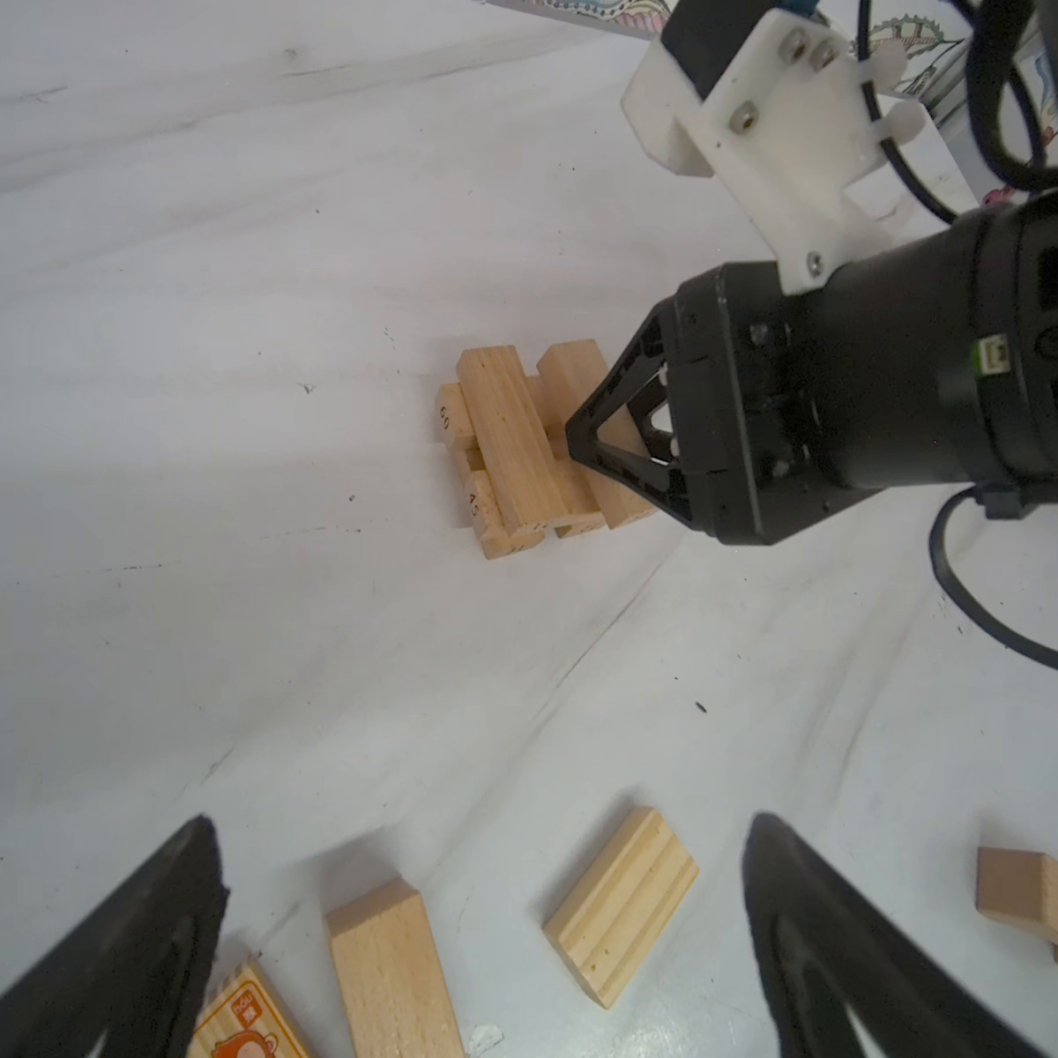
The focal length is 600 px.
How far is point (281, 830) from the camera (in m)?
0.206
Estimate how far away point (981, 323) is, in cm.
12.0
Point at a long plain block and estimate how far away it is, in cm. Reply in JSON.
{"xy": [608, 923], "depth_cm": 21.7}
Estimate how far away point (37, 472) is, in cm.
22.1
